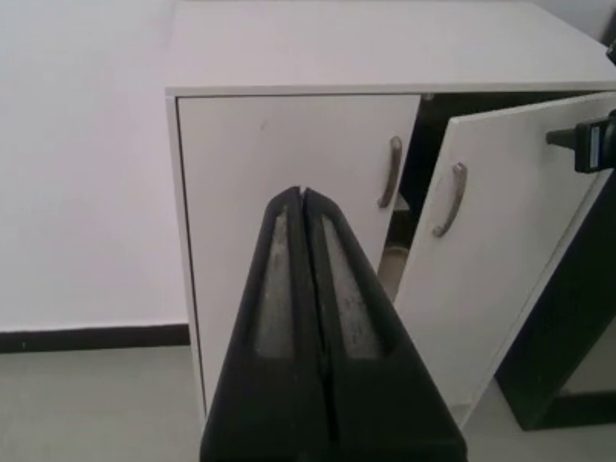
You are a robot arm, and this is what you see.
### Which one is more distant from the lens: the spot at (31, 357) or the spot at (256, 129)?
The spot at (31, 357)

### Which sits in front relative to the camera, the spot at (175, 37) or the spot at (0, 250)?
The spot at (175, 37)

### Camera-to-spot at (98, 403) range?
Roughly 95.3 centimetres

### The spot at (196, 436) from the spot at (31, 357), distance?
Roughly 39.2 centimetres

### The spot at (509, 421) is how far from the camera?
Roughly 103.9 centimetres

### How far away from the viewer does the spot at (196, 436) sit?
Roughly 93.5 centimetres

